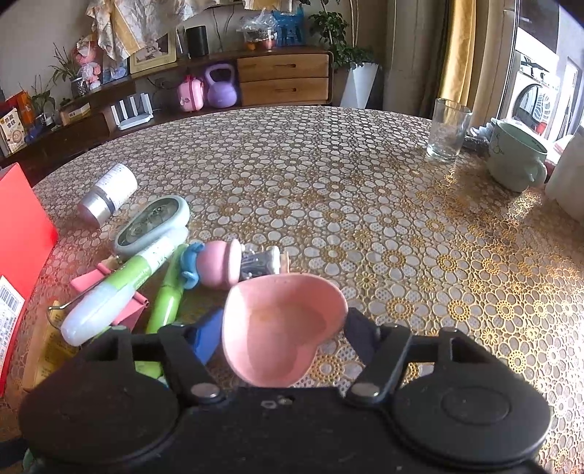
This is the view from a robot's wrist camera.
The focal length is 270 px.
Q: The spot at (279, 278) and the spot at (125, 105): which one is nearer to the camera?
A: The spot at (279, 278).
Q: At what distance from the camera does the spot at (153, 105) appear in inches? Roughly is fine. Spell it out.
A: Fifty-eight inches.
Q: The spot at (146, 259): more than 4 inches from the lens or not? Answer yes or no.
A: Yes.
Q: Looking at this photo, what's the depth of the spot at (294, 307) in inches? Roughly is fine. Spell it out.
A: Five inches.
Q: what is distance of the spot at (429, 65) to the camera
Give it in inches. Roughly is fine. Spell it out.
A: Forty-four inches.
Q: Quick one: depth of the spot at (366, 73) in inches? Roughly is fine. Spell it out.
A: Fifty-one inches.
